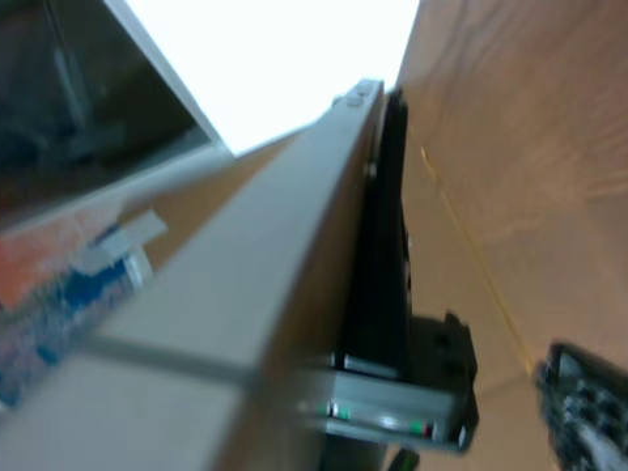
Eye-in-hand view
Prompt: Identify whichever of the surface at 251,110 and the surface at 565,38 lies farther from the camera.
Response: The surface at 251,110

Prompt: the depth at the surface at 66,90 in cm?
Response: 84.0 cm

Prompt: What's the depth to the surface at 492,115 in cm?
Response: 53.6 cm

Prompt: What is the distance between the camera and the surface at 542,98 in cm?
Response: 42.7 cm

Prompt: Estimate how far from the lens the surface at 28,310 is. I need it in cm.
Response: 83.1 cm

Prompt: Report the depth value at the surface at 329,66. I need it in cm.
Response: 68.4 cm

Prompt: How far are the surface at 542,98 and the surface at 28,310 from each other in cm?
Response: 92.6 cm

Prompt: The surface at 251,110 and the surface at 66,90: distance in cm?
Response: 39.0 cm

